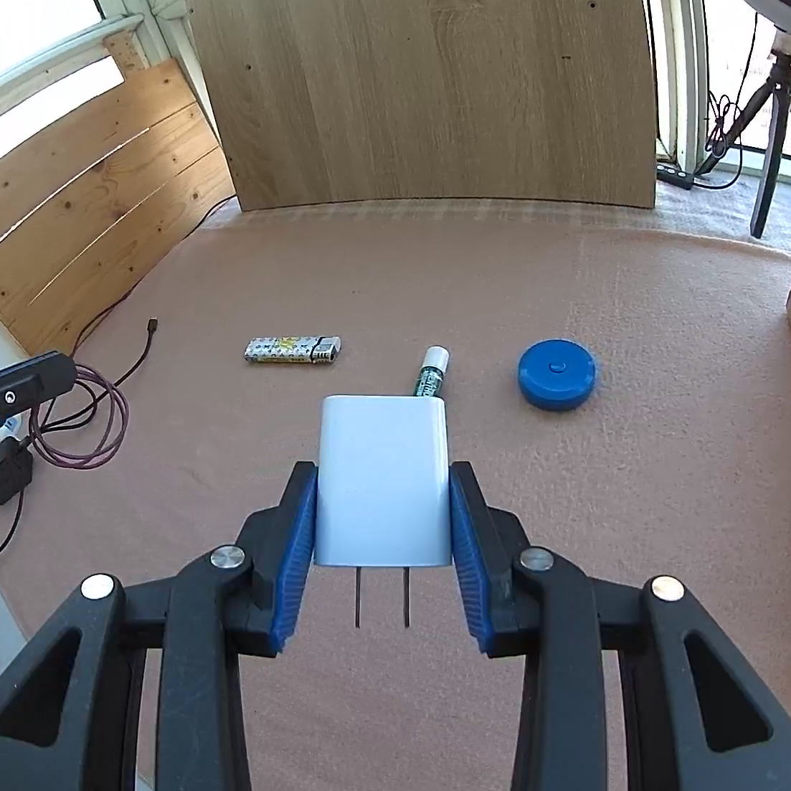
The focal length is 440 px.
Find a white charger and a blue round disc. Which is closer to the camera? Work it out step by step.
White charger: pixel (384, 466), depth ≈ 10.9 cm
Blue round disc: pixel (556, 369), depth ≈ 25.5 cm
Comparison: 10.9 < 25.5
Closer to the camera: white charger
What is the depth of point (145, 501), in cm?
28.6
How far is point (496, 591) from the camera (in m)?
0.068
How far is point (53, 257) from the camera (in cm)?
44.3
